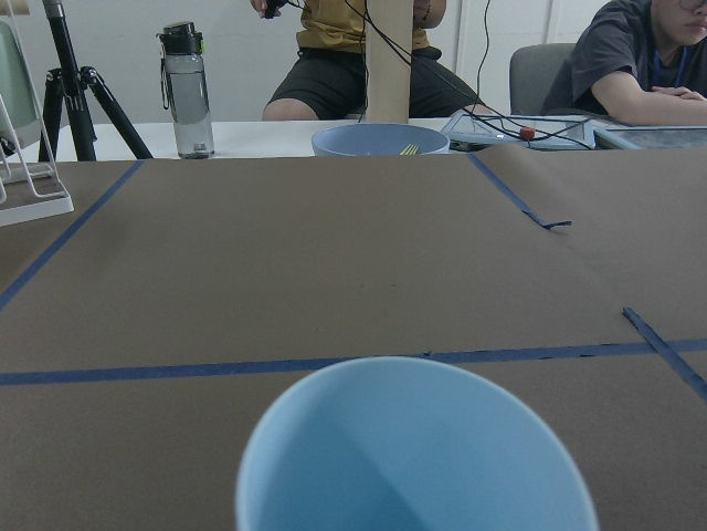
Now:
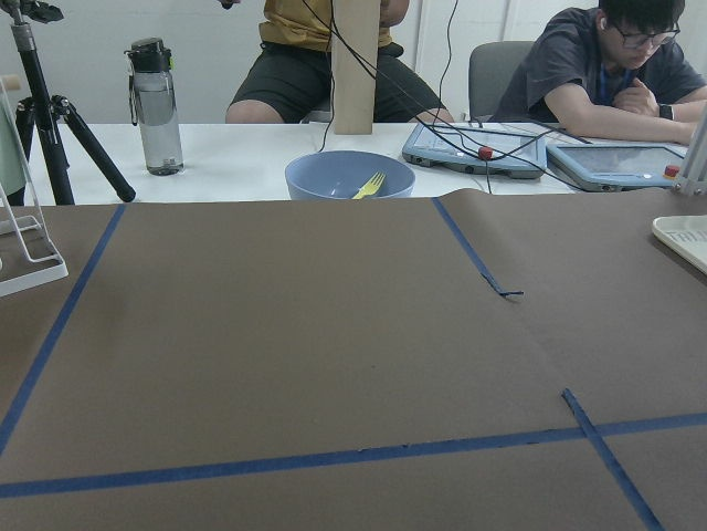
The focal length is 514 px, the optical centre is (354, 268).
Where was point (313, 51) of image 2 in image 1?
[349, 53]
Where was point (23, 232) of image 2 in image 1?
[35, 178]
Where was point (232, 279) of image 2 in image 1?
[244, 214]
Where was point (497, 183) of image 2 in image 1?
hidden
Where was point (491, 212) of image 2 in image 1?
[532, 163]
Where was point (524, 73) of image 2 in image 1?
[568, 68]
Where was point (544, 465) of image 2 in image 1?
[602, 377]
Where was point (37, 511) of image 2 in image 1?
out of view
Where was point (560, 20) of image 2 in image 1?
[608, 9]
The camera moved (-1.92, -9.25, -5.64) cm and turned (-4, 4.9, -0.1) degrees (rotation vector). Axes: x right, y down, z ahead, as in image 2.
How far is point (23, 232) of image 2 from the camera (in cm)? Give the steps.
Same point in image 1: (35, 178)
Lens distortion: small
With the camera's turn undone = (35, 178) rotated by (4, -4.9, 0.1) degrees = (-35, 133)
Disparity in y = 133 - 232 = -99 px
Pixels from centre = 133 - 268 = -135 px
Depth = (focal length · move down - pixels from centre · move ahead) / disparity = (514 · (-9.25) - (-135) · (-5.64)) / (-99) = (-4754.5 - 761.4) / (-99) = -5515.9 / (-99) = 55.7 cm
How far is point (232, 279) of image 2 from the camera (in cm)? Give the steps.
Same point in image 1: (244, 214)
Lens distortion: small
With the camera's turn undone = (244, 214) rotated by (4, -4.9, 0.1) degrees = (196, 175)
Disparity in y = 175 - 279 = -104 px
Pixels from centre = 175 - 268 = -93 px
Depth = (focal length · move down - pixels from centre · move ahead) / disparity = (514 · (-9.25) - (-93) · (-5.64)) / (-104) = (-4754.5 - 524.52) / (-104) = -5279.02 / (-104) = 50.8 cm
